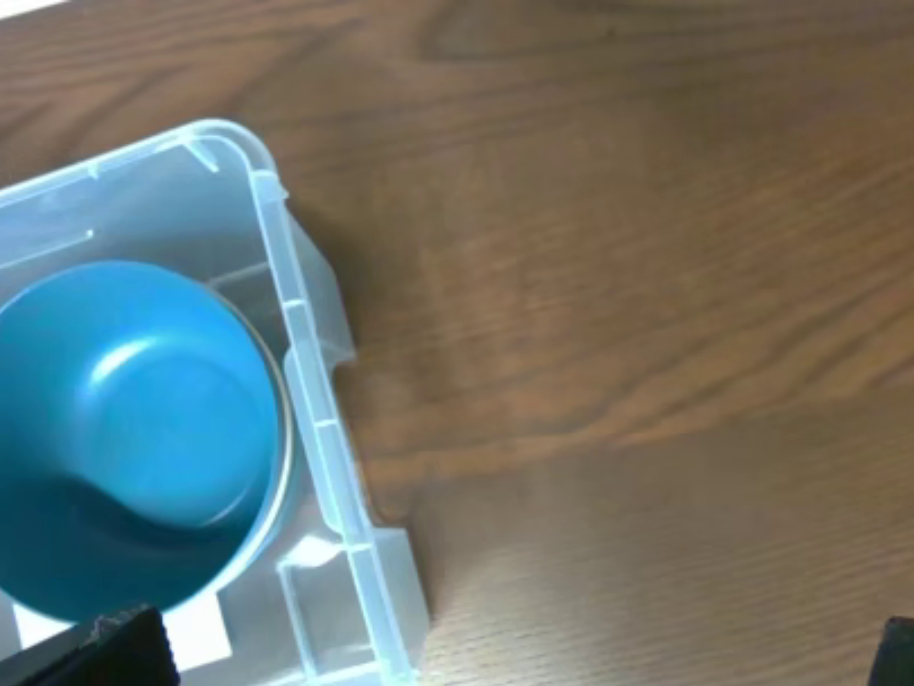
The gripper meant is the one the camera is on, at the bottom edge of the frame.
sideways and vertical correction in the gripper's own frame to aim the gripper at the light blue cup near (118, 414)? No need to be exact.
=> left by 21cm, down by 10cm
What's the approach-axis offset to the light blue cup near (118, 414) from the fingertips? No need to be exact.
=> 28cm
